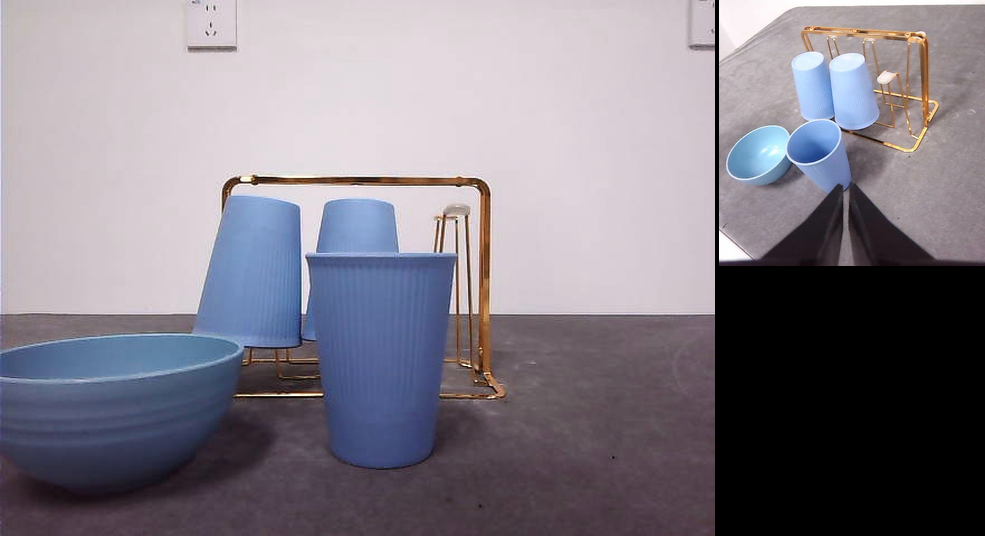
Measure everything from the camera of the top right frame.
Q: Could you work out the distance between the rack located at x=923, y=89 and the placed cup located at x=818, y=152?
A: 19.2 centimetres.
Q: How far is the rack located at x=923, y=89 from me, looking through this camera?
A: 38.3 centimetres.
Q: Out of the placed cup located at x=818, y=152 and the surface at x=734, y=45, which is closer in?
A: The placed cup located at x=818, y=152.
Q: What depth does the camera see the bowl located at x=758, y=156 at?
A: 48.6 centimetres.
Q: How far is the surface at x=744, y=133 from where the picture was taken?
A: 57.3 centimetres.
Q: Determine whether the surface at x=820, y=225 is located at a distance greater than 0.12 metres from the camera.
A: No.
